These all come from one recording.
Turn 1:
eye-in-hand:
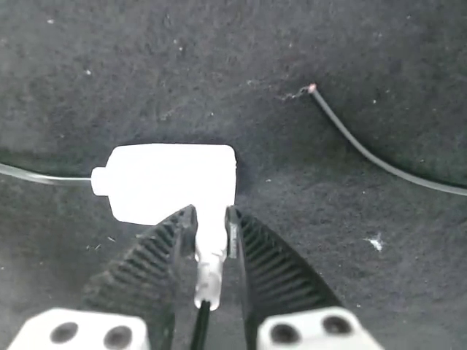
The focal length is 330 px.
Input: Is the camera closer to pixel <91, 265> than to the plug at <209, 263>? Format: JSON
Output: {"answer": false}
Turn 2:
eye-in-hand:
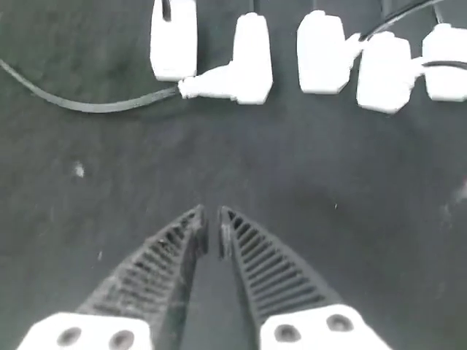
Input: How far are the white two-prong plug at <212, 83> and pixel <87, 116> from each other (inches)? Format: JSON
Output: {"answer_in": 3.3}
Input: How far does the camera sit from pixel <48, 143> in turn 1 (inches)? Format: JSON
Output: {"answer_in": 5.3}
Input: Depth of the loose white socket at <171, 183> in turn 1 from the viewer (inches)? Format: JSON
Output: {"answer_in": 5.3}
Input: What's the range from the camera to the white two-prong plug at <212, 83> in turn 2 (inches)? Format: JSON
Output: {"answer_in": 8.5}
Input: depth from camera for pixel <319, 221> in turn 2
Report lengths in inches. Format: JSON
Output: {"answer_in": 8.5}
